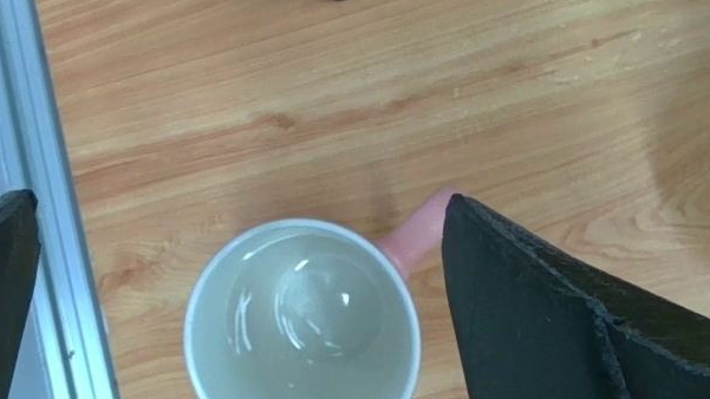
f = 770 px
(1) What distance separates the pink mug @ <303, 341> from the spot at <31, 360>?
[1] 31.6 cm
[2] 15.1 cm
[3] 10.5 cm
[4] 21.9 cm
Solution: 2
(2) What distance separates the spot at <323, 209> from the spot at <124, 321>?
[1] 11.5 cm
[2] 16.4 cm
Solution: 1
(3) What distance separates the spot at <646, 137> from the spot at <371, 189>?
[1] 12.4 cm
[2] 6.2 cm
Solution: 1
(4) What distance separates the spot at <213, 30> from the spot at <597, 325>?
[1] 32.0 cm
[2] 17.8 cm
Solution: 1
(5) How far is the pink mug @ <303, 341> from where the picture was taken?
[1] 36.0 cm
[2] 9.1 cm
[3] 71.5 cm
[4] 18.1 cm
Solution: 1
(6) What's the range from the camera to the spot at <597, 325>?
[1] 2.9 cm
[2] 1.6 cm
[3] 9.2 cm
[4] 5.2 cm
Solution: 3
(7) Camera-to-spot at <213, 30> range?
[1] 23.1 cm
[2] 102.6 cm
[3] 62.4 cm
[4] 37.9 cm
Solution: 4
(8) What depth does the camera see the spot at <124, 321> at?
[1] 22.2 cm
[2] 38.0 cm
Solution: 2
